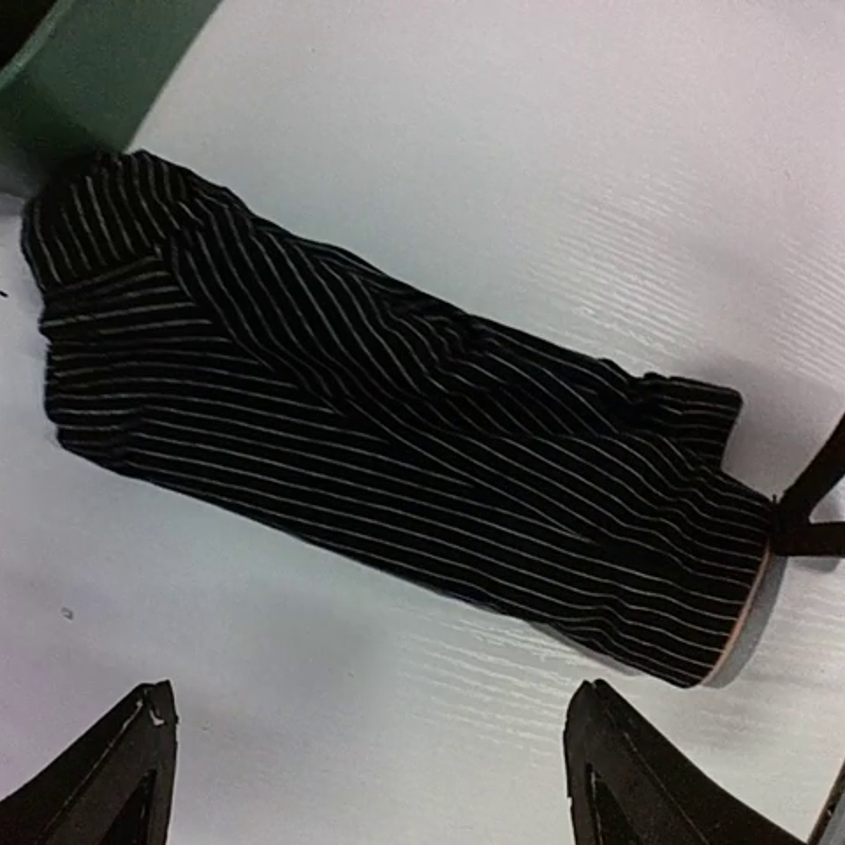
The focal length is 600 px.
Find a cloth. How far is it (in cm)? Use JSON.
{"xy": [242, 368], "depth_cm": 18.4}
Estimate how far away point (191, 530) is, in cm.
19.0
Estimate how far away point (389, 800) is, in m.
0.180
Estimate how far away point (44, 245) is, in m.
0.180
